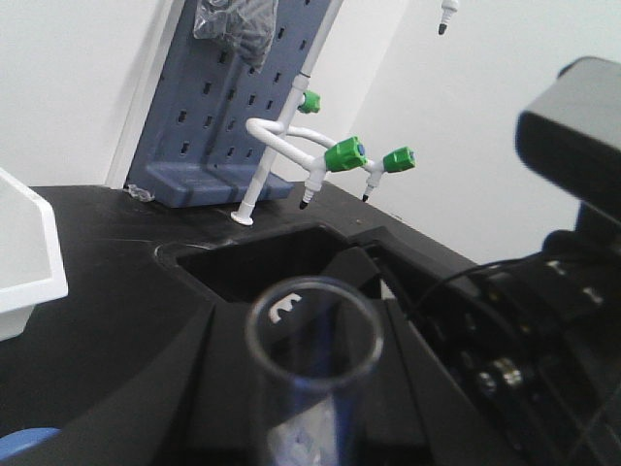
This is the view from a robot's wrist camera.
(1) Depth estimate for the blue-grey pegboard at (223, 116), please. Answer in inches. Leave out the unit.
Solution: 35.1
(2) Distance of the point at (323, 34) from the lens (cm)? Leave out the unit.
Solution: 78.5
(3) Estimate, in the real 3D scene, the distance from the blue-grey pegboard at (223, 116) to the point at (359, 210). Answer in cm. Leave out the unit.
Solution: 59.0
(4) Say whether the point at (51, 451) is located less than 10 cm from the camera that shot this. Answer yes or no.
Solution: Yes
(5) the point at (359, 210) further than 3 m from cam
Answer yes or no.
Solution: No
